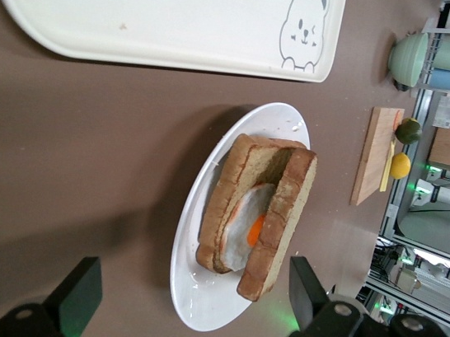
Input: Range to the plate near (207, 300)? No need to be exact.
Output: About 32 cm
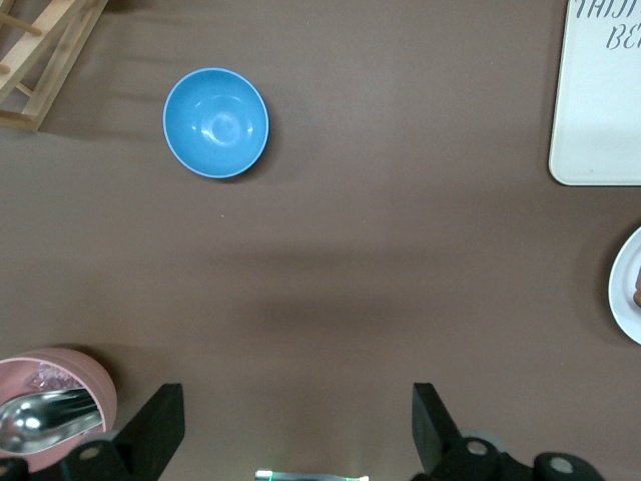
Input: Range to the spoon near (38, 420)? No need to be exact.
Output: About 56 cm
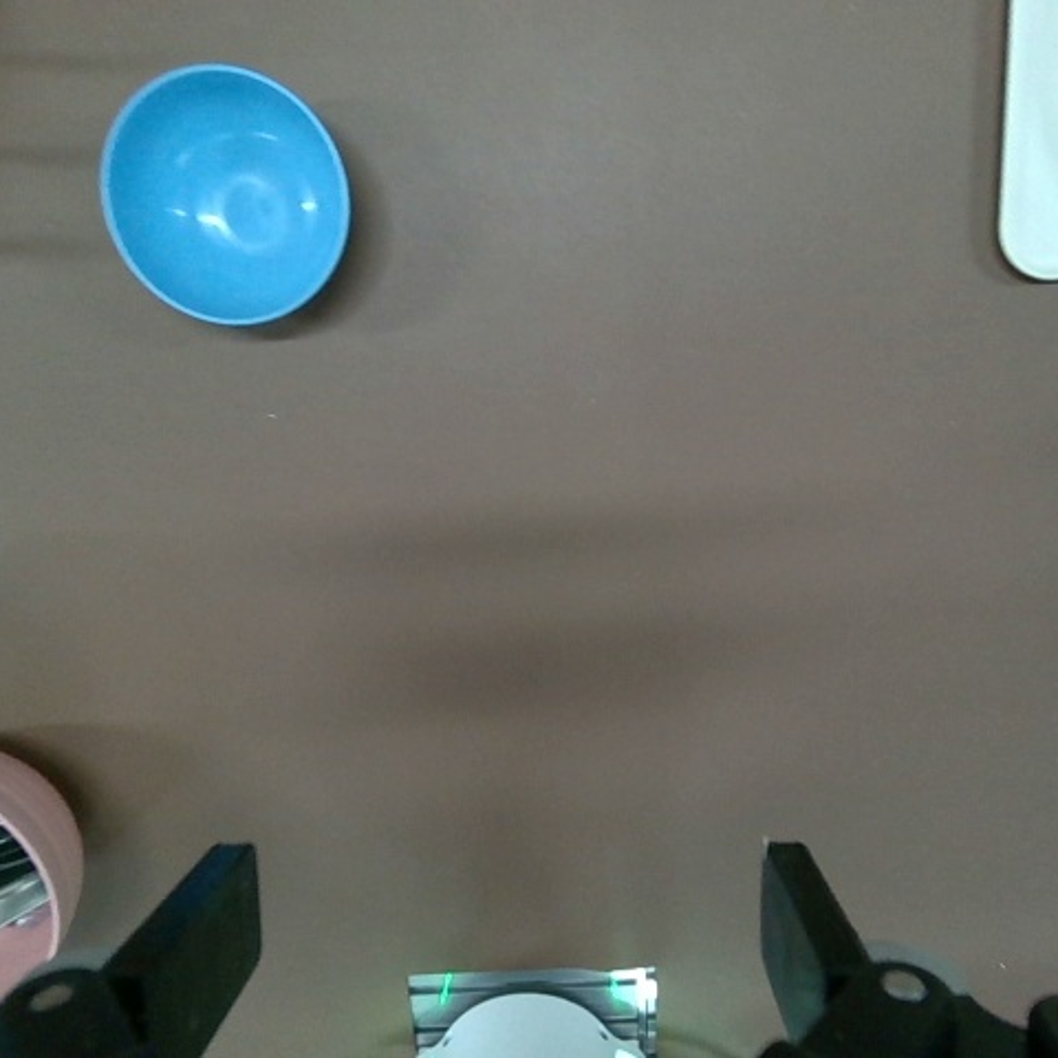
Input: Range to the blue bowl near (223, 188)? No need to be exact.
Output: About 50 cm
